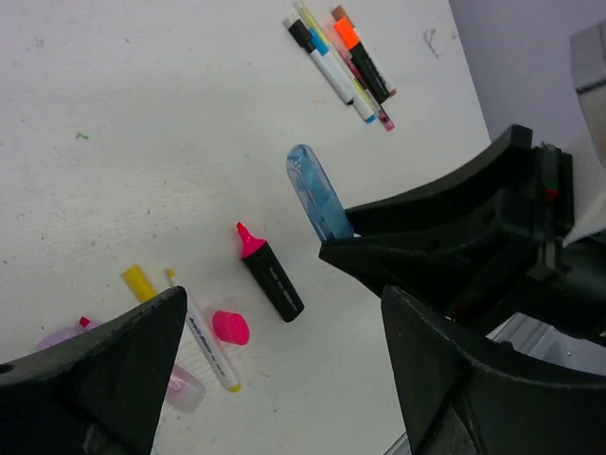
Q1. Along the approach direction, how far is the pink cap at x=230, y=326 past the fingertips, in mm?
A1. 50 mm

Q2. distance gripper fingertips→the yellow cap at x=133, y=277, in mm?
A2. 165 mm

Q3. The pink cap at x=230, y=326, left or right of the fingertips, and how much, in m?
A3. 0.050 m left

